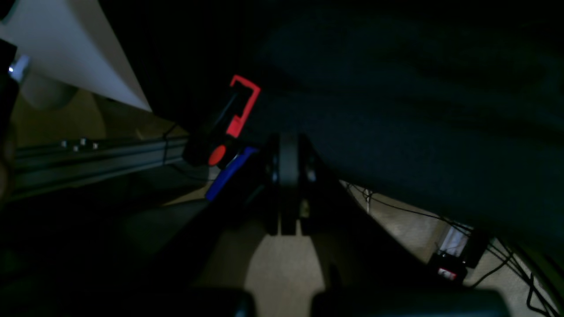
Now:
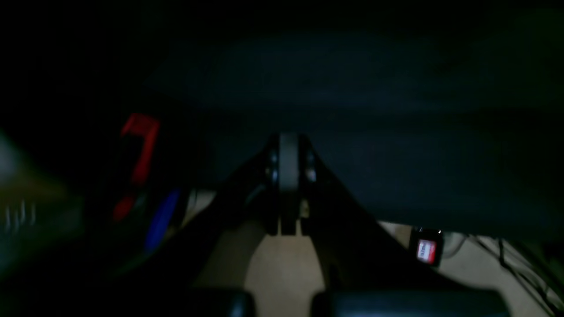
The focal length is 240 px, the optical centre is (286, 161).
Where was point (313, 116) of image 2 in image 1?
[432, 109]
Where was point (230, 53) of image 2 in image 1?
[360, 30]
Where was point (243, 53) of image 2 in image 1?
[374, 33]
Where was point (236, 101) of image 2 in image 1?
[352, 80]
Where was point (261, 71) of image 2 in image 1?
[388, 54]
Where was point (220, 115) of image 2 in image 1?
[330, 90]
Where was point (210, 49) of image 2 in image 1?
[339, 23]
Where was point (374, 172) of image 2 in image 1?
[484, 178]
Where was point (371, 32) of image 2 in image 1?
[524, 36]
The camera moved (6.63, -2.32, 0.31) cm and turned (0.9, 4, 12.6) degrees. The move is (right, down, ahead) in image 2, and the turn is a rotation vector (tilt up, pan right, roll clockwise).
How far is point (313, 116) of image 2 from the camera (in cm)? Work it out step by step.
Match in image 1: (432, 109)
Lens distortion: small
Corrected for the turn = (432, 109) rotated by (-0.9, -4, -12.6) degrees = (396, 87)
Shift in x = 396 - 313 = 83 px
Pixels from centre = 396 - 286 = 110 px
Depth = (focal length * move right - pixels from centre * move ahead) / shift = (240 * 6.63 - 110 * 0.31) / 83 = (1591.2 - 34.1) / 83 = 1557.1 / 83 = 18.8 cm
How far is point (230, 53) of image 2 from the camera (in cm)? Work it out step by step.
Match in image 1: (360, 30)
Lens distortion: small
Corrected for the turn = (360, 30) rotated by (-0.9, -4, -12.6) degrees = (313, 26)
Shift in x = 313 - 230 = 83 px
Pixels from centre = 313 - 286 = 27 px
Depth = (focal length * move right - pixels from centre * move ahead) / shift = (240 * 6.63 - 27 * 0.31) / 83 = (1591.2 - 8.37) / 83 = 1582.83 / 83 = 19.1 cm
